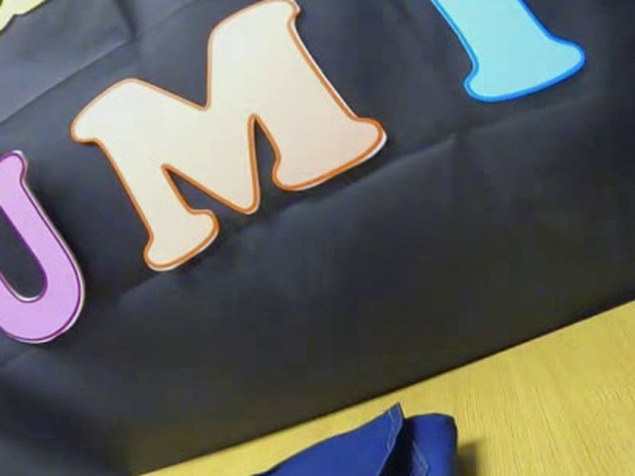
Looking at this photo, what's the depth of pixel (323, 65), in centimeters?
62.7cm
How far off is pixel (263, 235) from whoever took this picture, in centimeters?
66.0cm
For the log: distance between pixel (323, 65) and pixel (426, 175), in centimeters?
21.1cm
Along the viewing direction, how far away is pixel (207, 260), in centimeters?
67.4cm
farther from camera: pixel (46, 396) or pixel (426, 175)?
pixel (46, 396)
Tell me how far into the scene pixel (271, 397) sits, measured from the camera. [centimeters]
70.6cm
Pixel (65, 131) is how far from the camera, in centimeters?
66.8cm
